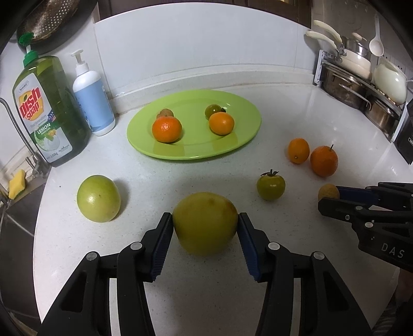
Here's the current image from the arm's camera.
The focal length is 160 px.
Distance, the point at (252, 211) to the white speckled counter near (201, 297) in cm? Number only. 9.4
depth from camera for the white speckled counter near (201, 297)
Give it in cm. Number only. 10.1
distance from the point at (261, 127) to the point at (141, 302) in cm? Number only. 26.6
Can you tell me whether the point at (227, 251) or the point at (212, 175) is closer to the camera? point at (227, 251)
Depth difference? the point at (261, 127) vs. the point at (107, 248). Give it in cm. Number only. 11.5
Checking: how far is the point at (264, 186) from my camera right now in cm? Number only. 14.3
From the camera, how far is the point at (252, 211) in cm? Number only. 15.0
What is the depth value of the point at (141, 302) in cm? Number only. 4.0
